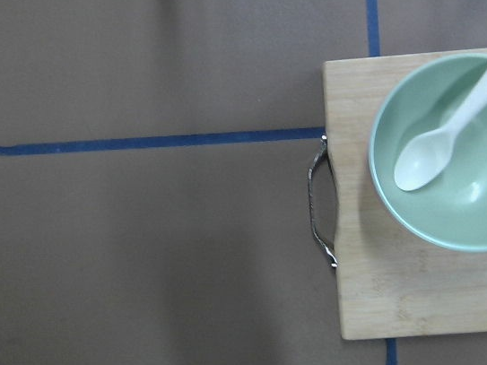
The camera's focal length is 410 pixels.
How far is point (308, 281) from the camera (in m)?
0.365
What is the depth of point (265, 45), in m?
0.375
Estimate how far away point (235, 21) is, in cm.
37.6
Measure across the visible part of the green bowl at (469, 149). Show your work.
Real size ≈ 13.4 cm
Opposite edges: (469, 54), (469, 250)
Size in pixels = 250 − 54 = 196 px
